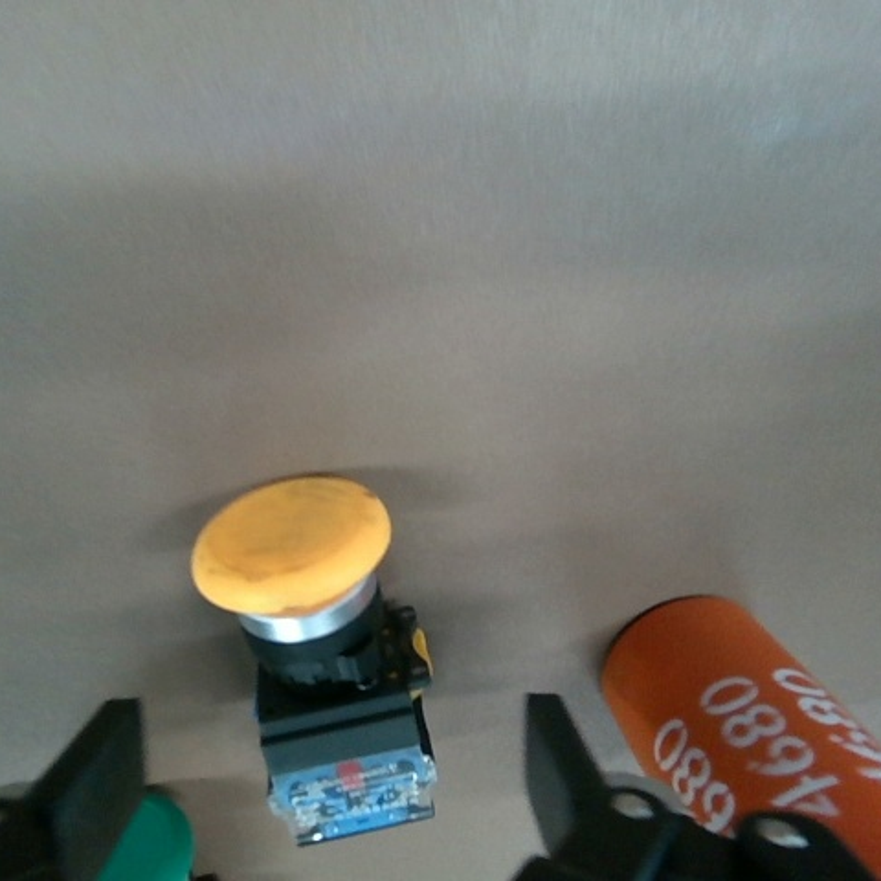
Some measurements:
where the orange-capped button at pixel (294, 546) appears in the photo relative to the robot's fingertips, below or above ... Above.
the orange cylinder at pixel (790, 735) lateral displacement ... Right by 9.2 centimetres.
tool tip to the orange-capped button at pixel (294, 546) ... 5.3 centimetres.
